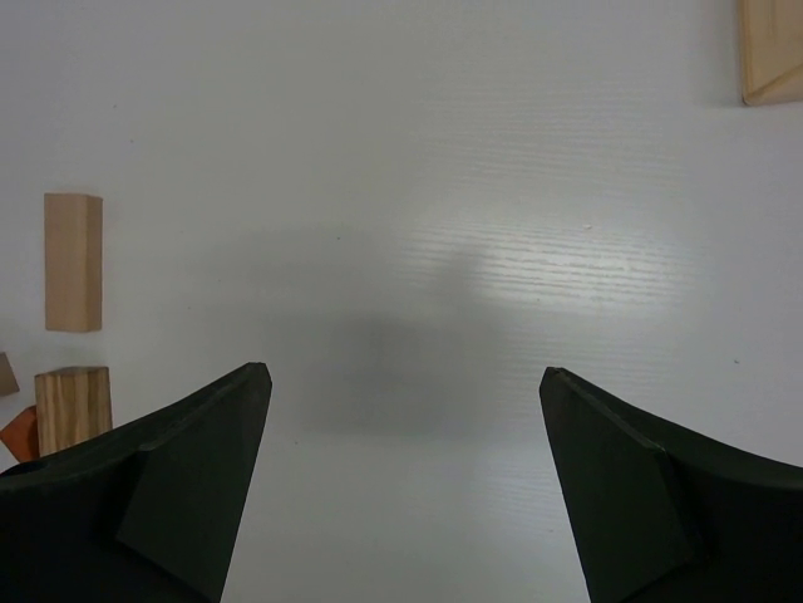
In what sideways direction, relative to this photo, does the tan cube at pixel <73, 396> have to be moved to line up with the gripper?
right
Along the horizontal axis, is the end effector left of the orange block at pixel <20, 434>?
No
